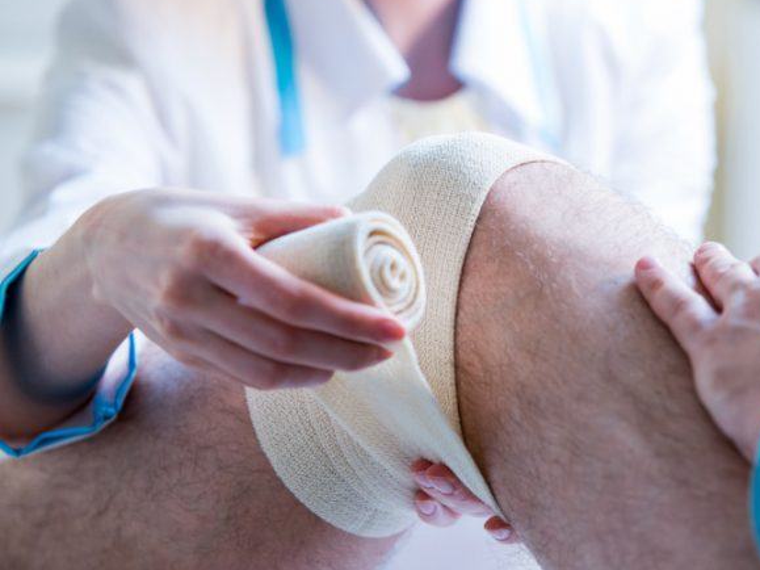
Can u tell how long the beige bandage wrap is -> approx. 0.170 m
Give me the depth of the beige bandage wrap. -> approx. 0.749 m
